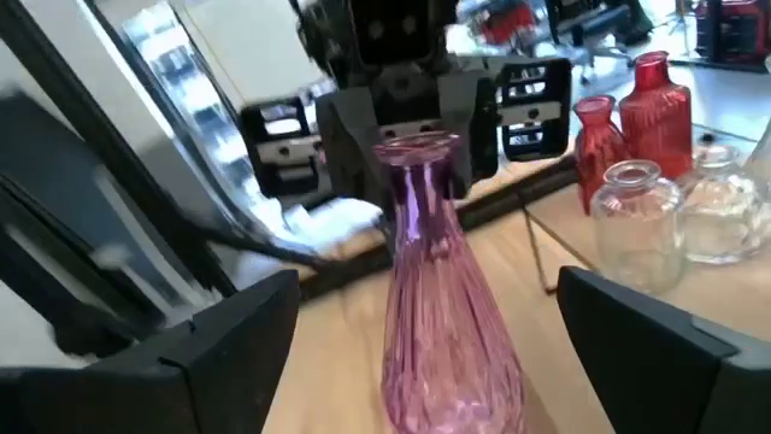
Prompt: With the camera looking straight north, which compass direction, west or east, leads from the carried red vase at pixel (657, 127) toward the purple vase at pixel (451, 386)?
Response: west

Prompt: If you stood opposite the camera facing the lens, which side is the carried red vase at pixel (657, 127) on, right or left?
Response: left

Prompt: If this image loads line by line from the top down, which of the purple vase at pixel (451, 386) or the carried red vase at pixel (657, 127) appears on screen first?
Response: the carried red vase

